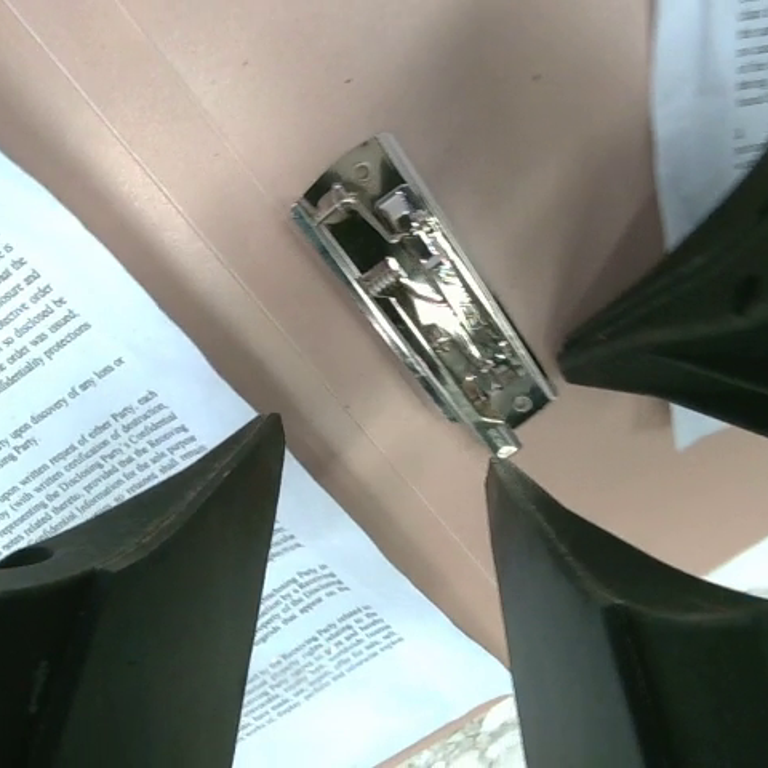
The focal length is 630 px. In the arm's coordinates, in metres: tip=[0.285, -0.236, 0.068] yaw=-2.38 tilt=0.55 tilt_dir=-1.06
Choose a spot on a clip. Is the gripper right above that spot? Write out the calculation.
Clip: at (426, 304)
Spot straight below the gripper: (361, 397)
Error right in the picture ≈ 0.020 m
Error up in the picture ≈ 0.029 m
Picture right, in the arm's axes = (cos(yaw), sin(yaw)) = (cos(-2.38), sin(-2.38)) = (-0.724, -0.690)
Picture up, in the arm's axes = (-sin(yaw), cos(yaw)) = (0.690, -0.724)
Move = error right * picture right + error up * picture up = 0.020 * (-0.724, -0.690) + 0.029 * (0.690, -0.724) = (0.006, -0.035) m
New position = tip + move = (0.285, -0.236) + (0.006, -0.035) = (0.291, -0.271) m
Length of the move = sqrt(0.006^2 + (-0.035)^2) = 0.036 m
Lined up (within 0.02 m)? 0.036 >= 0.02, so no
